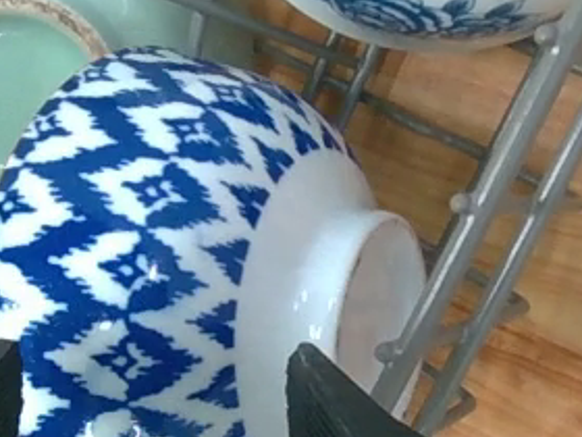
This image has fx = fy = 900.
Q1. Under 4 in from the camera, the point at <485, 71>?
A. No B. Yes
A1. A

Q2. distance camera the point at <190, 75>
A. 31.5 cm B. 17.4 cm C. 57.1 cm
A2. B

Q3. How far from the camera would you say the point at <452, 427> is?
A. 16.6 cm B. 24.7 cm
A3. B

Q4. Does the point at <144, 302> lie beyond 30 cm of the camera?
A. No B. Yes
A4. A

